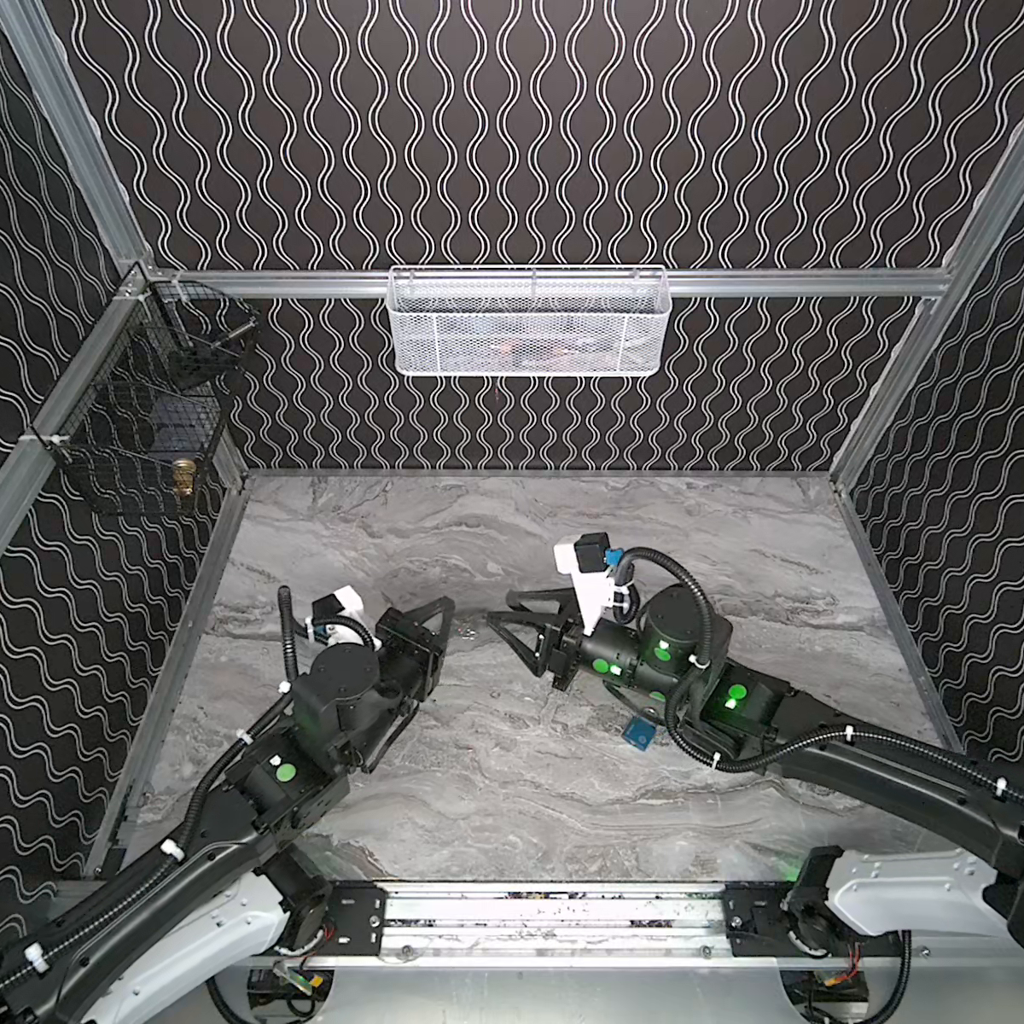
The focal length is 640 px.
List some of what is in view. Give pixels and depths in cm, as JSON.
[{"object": "black wire basket", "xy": [140, 432], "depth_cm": 94.3}, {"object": "aluminium base rail", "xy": [373, 924], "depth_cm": 75.4}, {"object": "white wire basket", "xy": [525, 322], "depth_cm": 61.5}]
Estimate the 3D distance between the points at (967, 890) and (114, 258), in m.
1.20
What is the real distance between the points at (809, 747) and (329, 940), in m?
0.59
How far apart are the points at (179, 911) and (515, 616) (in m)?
0.36
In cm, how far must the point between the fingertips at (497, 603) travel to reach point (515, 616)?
4.6
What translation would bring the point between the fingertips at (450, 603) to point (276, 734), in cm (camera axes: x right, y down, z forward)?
-14.3, 10.2, -15.0
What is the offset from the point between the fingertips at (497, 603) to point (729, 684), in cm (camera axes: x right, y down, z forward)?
21.1, 6.5, -8.8
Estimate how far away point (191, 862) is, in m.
0.48
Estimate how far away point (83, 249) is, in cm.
82.4
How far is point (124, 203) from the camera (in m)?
0.86
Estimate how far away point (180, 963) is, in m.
0.54
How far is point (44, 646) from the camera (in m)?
0.75
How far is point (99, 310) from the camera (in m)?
0.86
